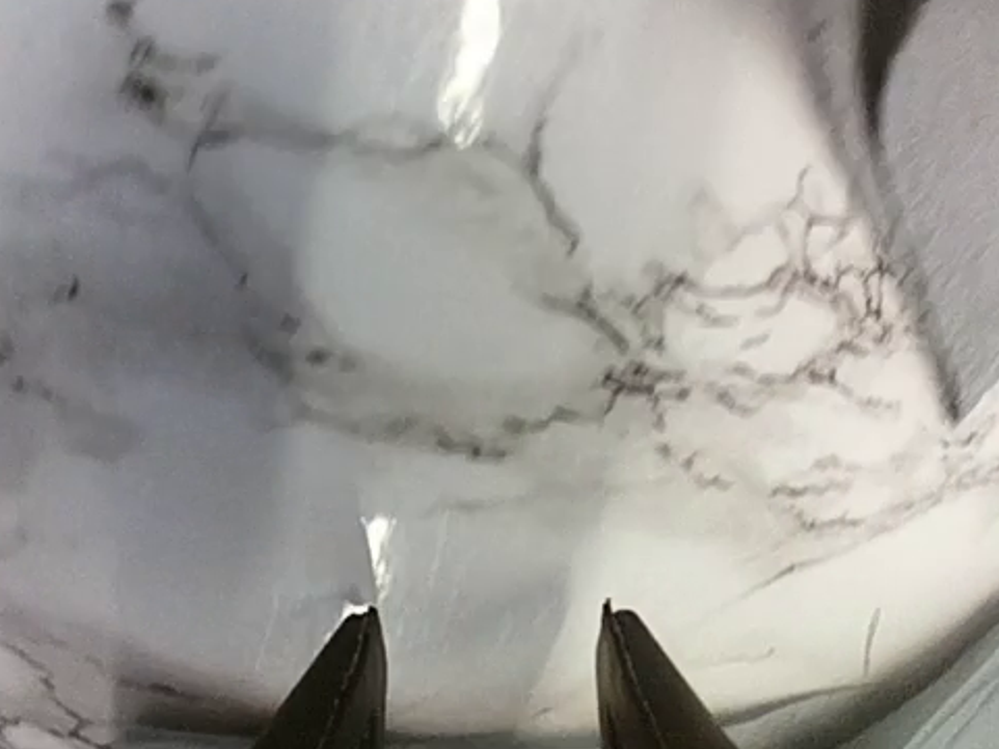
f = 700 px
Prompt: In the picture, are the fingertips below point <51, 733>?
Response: No.

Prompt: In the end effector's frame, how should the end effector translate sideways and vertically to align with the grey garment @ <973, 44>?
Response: Move the gripper 0.082 meters right and 0.084 meters up.

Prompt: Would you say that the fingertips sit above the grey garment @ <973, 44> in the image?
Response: No.

